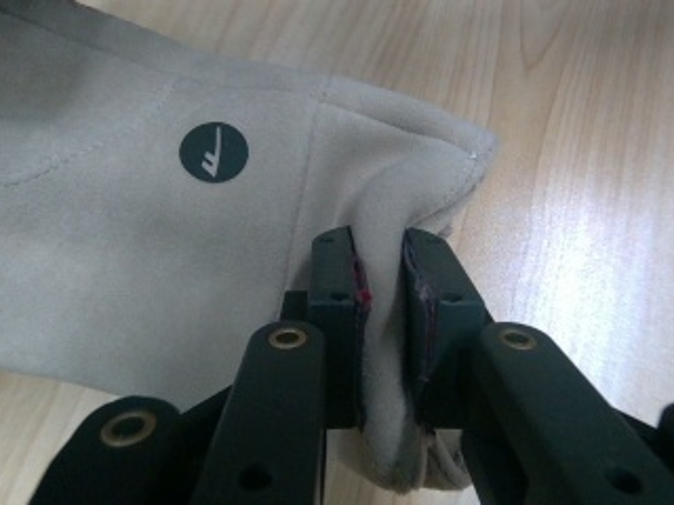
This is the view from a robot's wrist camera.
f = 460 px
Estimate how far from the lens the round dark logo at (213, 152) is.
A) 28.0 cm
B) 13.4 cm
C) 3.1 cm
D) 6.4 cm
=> B) 13.4 cm
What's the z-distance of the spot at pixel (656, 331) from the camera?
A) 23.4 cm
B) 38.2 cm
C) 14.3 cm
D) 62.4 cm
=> C) 14.3 cm
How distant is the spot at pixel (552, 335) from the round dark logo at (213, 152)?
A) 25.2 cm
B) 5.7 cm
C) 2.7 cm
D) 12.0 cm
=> D) 12.0 cm
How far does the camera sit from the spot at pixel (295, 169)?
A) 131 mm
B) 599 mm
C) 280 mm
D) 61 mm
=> A) 131 mm
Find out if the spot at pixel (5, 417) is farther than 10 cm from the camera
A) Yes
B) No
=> A) Yes
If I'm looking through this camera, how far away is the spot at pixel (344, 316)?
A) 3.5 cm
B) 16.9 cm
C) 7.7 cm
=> C) 7.7 cm
